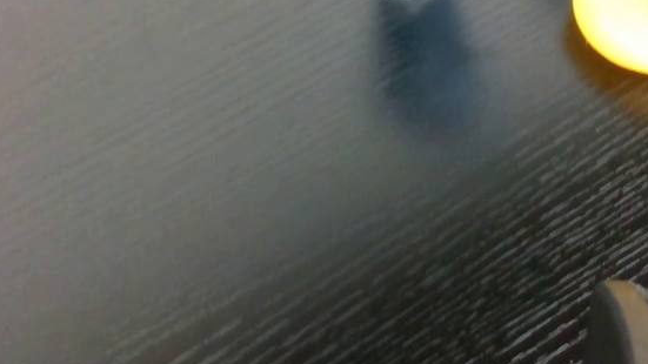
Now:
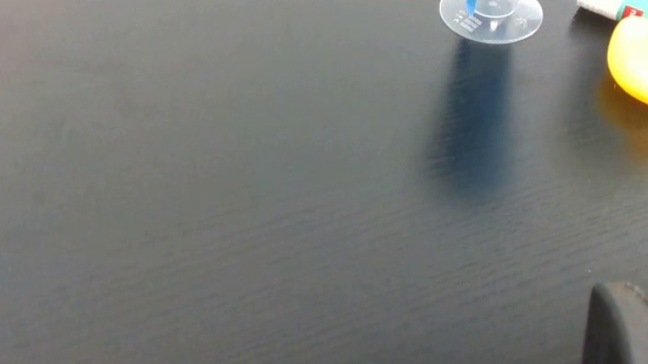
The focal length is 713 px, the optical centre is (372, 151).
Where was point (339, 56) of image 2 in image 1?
[221, 68]
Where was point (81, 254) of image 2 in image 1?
out of view
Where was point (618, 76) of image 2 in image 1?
[588, 34]
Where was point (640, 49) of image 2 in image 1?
[615, 3]
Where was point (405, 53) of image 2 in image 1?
[305, 43]
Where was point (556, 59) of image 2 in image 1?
[506, 7]
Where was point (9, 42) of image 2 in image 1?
out of view
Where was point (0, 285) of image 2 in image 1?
out of view
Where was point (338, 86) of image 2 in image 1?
[225, 121]
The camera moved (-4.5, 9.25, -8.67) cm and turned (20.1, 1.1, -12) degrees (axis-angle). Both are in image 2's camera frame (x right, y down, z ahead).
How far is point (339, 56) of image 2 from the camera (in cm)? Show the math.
Match in image 1: (221, 68)
Lens distortion: small
Corrected for the turn = (221, 68) rotated by (-20.1, -1.1, 12) degrees = (199, 288)
Parallax in y = 288 - 56 = 232 px
Pixels from centre = 288 - 151 = 137 px
Depth = (focal length * move down - pixels from centre * move ahead) / parallax = (713 * 9.25 - 137 * (-8.67)) / 232 = (6595.25 - (-1187.79)) / 232 = 7783.04 / 232 = 33.5 cm
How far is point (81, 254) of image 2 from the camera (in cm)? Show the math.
Match in image 1: out of view, so can't triangulate
Depth by eye ≈ 25.0 cm
